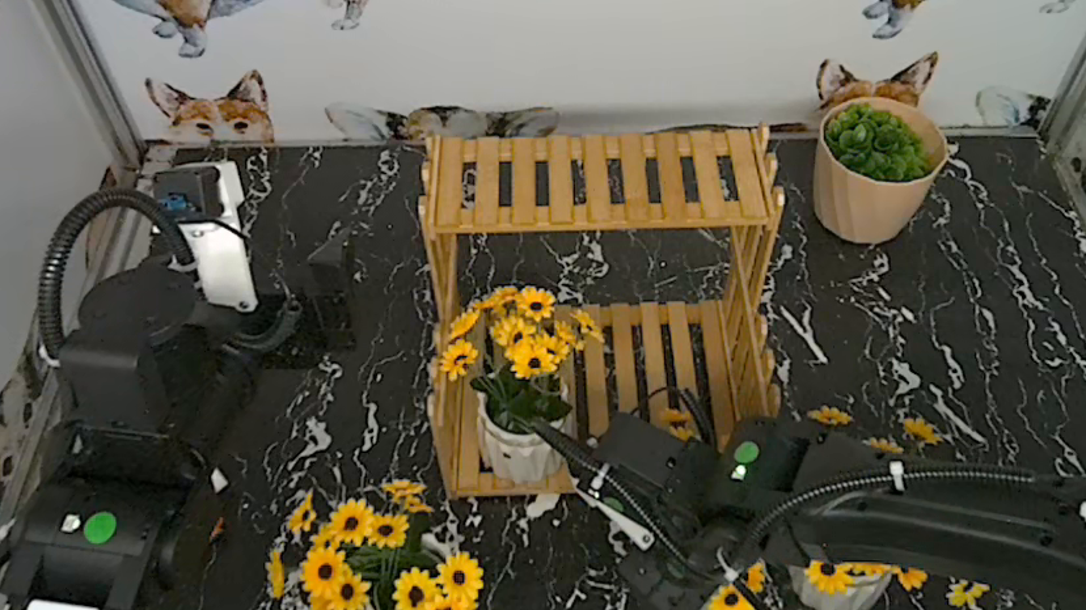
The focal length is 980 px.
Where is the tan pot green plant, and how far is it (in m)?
(877, 160), 1.064 m
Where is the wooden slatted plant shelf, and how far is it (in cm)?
(727, 182), 82.1 cm
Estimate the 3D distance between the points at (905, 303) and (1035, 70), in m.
0.37
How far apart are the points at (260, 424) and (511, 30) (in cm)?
52.1
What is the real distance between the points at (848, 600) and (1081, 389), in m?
0.38
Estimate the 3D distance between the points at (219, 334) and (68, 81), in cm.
71.2
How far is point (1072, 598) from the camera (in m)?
0.48
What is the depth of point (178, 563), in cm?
49.0
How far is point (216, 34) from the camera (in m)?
1.15
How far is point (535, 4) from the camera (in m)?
1.13
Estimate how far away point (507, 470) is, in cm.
90.8
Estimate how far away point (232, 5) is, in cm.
112.0
